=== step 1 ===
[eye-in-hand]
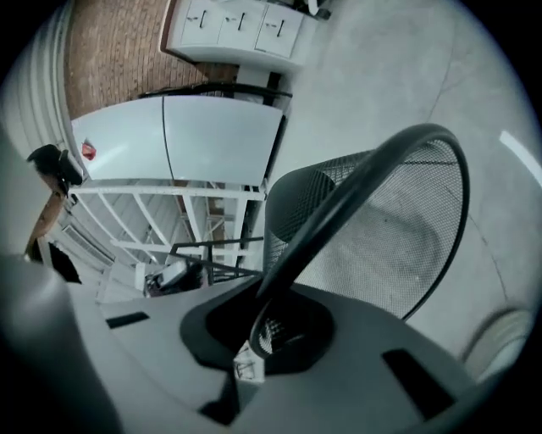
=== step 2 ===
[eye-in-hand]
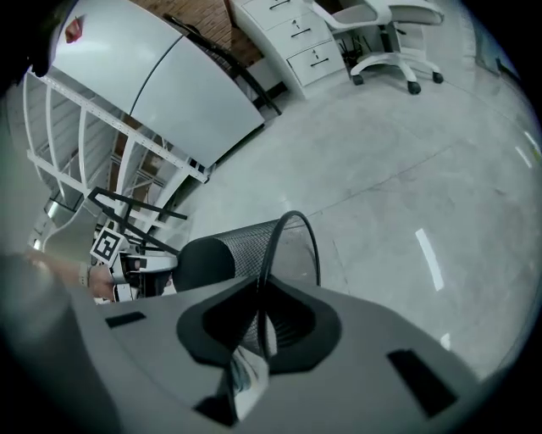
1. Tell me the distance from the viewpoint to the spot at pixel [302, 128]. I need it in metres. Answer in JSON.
{"result_m": 0.511}
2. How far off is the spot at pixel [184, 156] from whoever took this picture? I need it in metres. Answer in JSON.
{"result_m": 0.956}
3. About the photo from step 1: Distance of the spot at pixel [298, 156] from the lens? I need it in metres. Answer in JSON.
{"result_m": 0.527}
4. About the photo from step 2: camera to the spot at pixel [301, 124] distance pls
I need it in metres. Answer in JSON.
{"result_m": 0.525}
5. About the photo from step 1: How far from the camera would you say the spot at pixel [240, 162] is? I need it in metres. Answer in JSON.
{"result_m": 0.757}
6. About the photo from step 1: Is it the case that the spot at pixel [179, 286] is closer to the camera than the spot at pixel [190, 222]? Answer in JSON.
{"result": true}
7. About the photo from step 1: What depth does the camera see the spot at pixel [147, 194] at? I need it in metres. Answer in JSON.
{"result_m": 0.869}
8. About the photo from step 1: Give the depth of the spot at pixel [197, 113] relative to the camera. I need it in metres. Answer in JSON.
{"result_m": 0.500}
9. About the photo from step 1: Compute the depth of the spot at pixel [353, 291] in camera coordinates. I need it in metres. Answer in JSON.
{"result_m": 0.233}
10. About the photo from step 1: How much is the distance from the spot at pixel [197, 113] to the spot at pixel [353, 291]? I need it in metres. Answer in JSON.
{"result_m": 0.920}
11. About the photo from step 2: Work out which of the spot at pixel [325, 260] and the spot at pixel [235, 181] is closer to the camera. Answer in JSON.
{"result": "spot at pixel [325, 260]"}
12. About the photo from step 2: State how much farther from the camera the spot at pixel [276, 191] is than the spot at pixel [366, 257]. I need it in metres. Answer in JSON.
{"result_m": 0.226}
